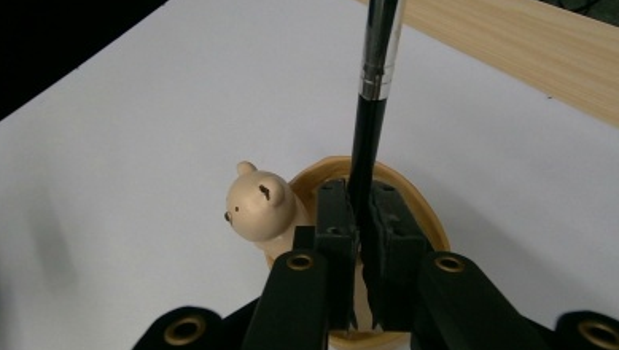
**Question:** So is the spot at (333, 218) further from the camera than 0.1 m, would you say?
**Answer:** No

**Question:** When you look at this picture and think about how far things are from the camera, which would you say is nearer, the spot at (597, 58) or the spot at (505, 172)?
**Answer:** The spot at (505, 172)

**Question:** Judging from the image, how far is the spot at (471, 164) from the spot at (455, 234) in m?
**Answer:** 0.048 m

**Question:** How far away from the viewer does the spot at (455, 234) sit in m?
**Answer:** 0.194 m

